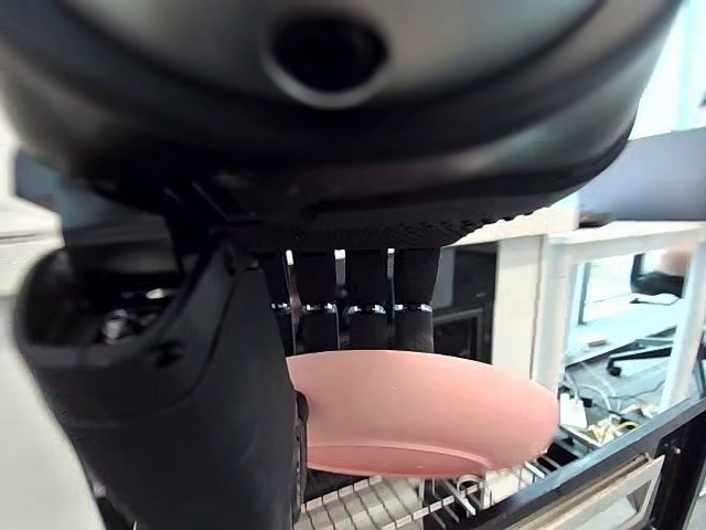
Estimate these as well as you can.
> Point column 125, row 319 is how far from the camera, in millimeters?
Maybe 48 millimetres.
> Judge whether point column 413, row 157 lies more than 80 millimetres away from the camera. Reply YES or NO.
NO
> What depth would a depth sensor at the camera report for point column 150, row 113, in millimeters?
44 millimetres from the camera.
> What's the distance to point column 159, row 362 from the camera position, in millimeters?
46 millimetres from the camera.
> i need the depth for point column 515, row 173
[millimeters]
Roughly 59 millimetres.
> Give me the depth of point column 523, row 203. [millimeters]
I'd say 67 millimetres.
